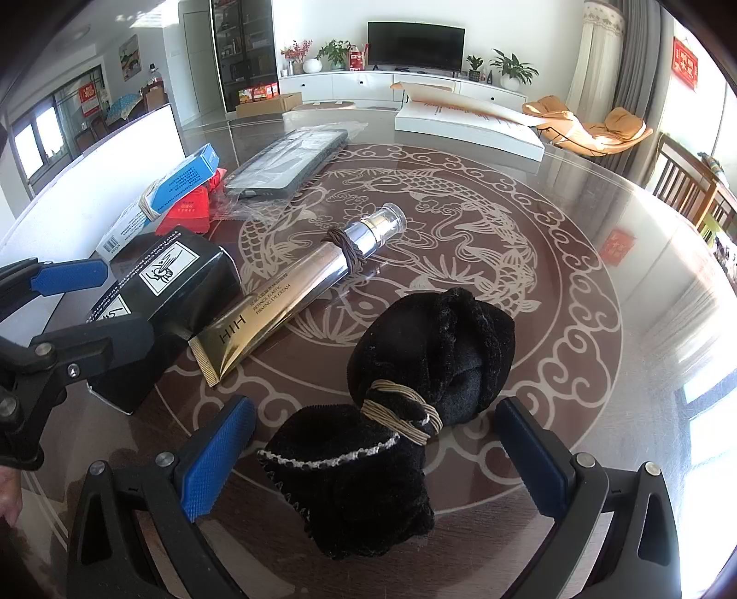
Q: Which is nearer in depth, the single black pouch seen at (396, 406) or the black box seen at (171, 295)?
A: The single black pouch
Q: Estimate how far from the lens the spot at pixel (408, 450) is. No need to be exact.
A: ~0.07 m
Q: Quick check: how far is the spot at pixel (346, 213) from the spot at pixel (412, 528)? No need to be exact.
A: ~0.19 m
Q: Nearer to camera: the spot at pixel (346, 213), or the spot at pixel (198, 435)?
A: The spot at pixel (198, 435)
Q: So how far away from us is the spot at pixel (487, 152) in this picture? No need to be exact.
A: ~0.28 m
